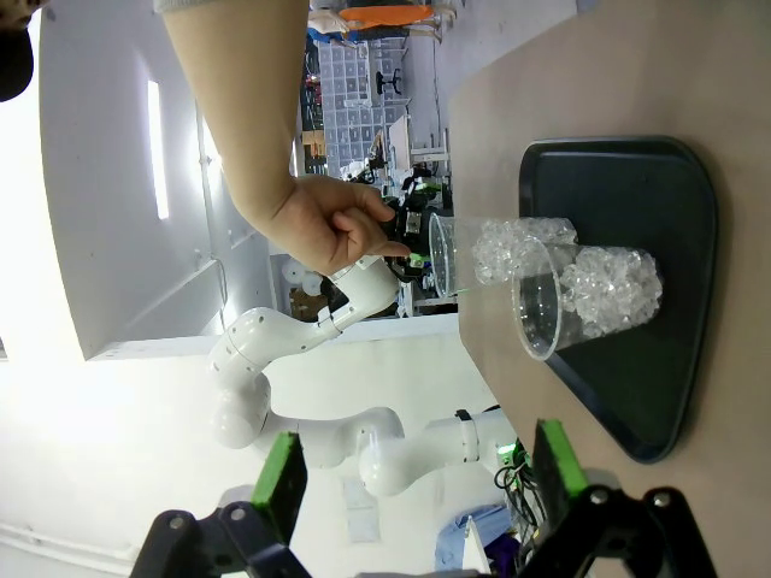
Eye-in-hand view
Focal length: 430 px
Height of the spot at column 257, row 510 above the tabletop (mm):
270
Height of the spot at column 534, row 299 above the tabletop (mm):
94
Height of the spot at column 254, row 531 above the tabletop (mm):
268
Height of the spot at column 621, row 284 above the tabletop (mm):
49
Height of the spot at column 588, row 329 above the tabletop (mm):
76
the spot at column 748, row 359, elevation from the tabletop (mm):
0
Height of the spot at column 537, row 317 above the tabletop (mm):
94
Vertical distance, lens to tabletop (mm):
236
